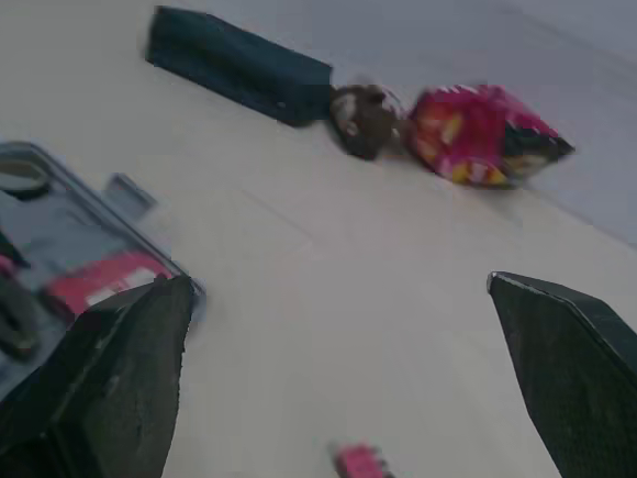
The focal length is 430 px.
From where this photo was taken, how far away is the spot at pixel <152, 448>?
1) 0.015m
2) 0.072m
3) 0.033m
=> 2)
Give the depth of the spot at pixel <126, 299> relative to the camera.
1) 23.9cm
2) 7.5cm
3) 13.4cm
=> 2)
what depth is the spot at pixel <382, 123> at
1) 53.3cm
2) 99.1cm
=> 1)
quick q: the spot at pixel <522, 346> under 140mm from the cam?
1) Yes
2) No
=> 1)
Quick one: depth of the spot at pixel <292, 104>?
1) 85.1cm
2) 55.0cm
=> 2)
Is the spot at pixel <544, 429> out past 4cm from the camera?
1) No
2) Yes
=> 2)
